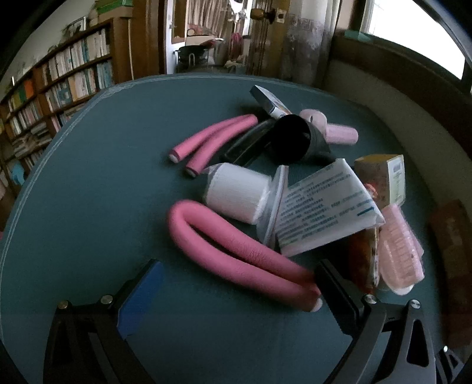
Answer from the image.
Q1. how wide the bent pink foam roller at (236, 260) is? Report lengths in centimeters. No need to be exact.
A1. I'd estimate 3 cm.

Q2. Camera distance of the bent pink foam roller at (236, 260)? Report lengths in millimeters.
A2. Roughly 104 mm.

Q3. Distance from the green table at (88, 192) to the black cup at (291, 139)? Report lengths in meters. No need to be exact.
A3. 0.22 m

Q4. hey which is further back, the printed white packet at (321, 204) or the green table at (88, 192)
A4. Probably the green table.

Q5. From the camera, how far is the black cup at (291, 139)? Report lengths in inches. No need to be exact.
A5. Depth: 7 in.

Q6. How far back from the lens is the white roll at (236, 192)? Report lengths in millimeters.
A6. That's 117 mm.

